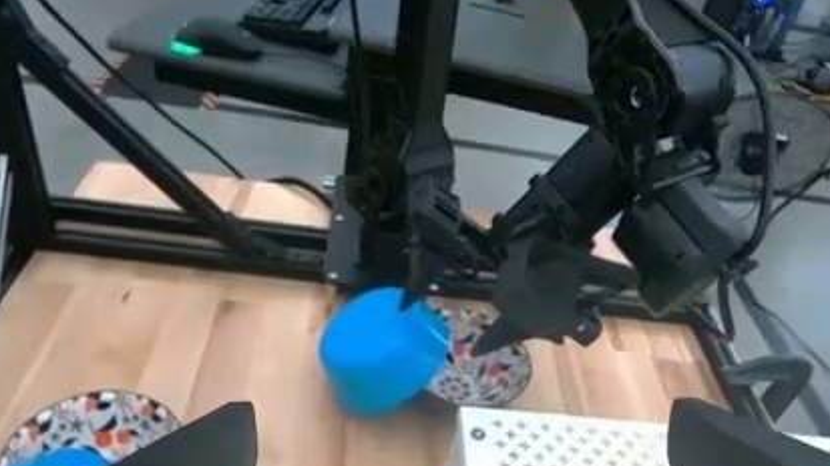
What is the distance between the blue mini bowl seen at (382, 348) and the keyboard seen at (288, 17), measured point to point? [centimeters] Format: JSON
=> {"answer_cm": 70.9}
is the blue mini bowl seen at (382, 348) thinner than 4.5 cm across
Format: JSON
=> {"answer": false}
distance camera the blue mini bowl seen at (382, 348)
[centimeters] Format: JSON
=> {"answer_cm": 53.1}
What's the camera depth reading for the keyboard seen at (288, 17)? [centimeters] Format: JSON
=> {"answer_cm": 101.3}
